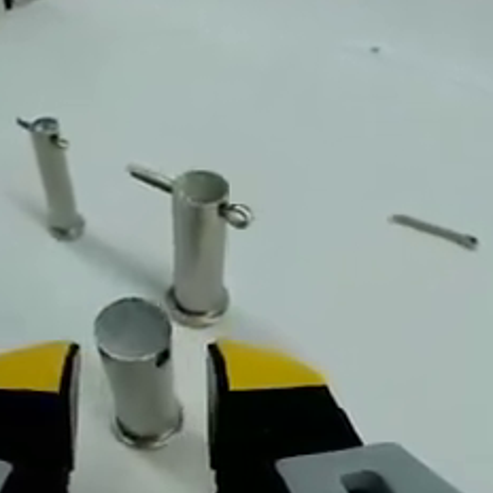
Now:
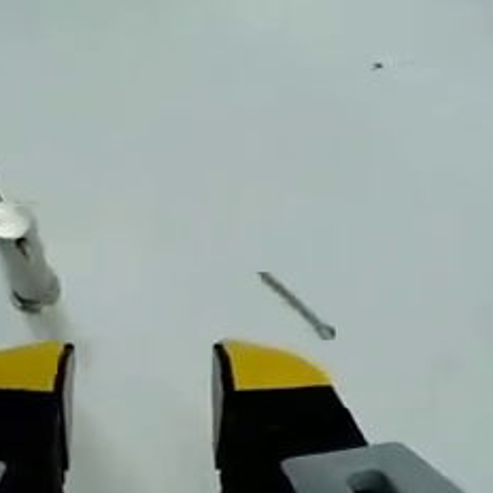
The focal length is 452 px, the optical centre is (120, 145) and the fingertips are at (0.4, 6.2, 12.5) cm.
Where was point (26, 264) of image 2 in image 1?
[198, 268]
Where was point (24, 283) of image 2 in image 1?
[195, 292]
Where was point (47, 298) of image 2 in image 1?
[218, 309]
